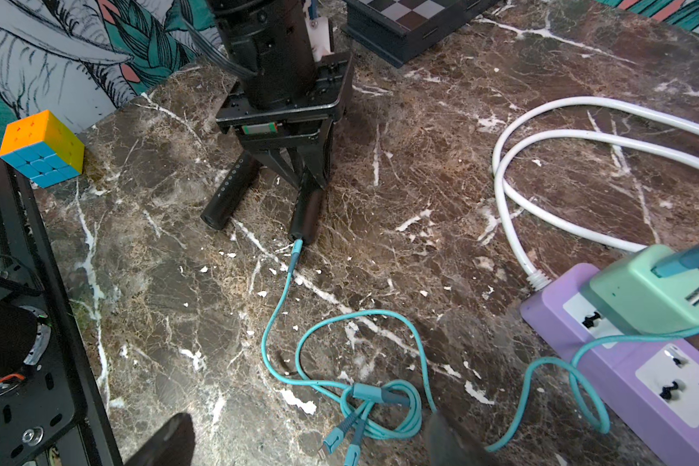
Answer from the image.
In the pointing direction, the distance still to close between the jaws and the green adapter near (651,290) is 7.3 centimeters.
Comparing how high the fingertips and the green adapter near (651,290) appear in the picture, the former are lower.
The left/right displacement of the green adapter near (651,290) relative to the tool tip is 18.5 centimeters right.
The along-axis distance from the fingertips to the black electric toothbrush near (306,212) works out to 20.3 centimeters.
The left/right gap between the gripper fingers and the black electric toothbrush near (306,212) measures 0.3 centimeters left.
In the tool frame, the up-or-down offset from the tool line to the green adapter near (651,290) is 0.4 centimeters up.
